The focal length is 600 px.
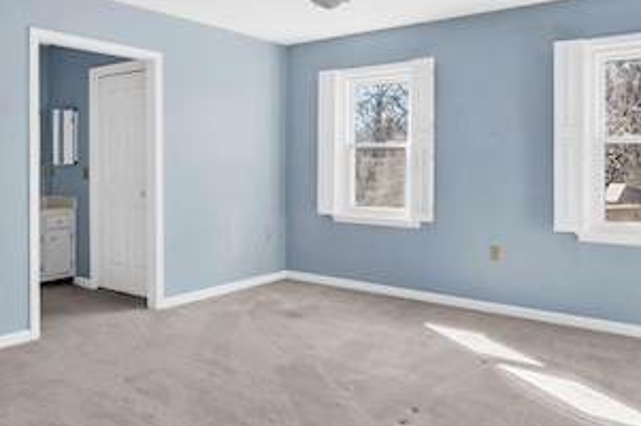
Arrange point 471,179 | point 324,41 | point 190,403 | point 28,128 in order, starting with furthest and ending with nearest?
1. point 324,41
2. point 471,179
3. point 28,128
4. point 190,403

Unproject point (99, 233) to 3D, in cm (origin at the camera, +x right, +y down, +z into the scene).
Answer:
(-215, 18, 594)

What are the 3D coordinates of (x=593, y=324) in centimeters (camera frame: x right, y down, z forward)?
(200, 81, 440)

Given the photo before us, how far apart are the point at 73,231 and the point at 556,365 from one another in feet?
15.7

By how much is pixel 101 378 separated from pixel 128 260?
227 cm

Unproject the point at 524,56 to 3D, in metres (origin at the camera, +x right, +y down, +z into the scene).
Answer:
(1.61, -1.23, 4.60)

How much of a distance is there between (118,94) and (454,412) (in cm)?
423

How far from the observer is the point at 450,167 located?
507 cm

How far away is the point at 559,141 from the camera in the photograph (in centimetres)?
436

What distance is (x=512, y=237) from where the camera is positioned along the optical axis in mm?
4766

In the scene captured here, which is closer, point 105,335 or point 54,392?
point 54,392

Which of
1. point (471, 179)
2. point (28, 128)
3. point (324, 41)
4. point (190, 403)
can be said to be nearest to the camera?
point (190, 403)

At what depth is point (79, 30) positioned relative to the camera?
4.32 m

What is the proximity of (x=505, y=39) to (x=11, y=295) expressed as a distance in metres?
4.07

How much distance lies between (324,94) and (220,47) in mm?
1076

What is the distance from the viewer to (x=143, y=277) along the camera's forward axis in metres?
5.49

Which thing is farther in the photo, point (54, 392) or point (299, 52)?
point (299, 52)

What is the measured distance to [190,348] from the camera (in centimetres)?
402

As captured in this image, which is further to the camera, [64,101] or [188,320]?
[64,101]

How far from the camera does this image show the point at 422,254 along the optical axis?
17.4 ft

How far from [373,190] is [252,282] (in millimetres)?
1480

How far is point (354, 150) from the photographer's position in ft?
19.2

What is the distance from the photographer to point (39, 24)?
4087 mm
